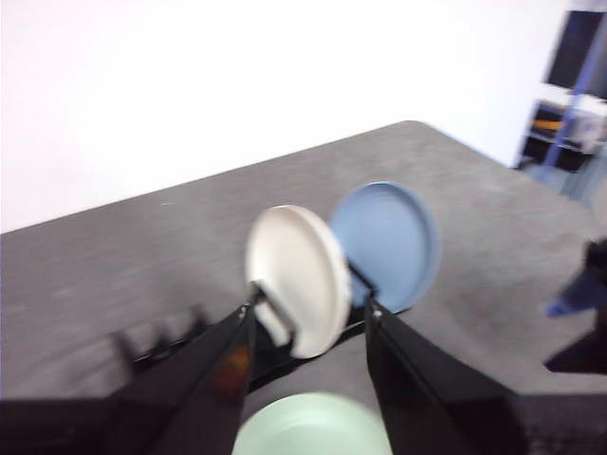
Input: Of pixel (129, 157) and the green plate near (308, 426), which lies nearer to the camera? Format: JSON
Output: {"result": "green plate near (308, 426)"}
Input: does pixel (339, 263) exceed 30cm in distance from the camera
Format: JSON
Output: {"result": true}
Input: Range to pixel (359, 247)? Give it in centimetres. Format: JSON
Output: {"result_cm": 67.5}
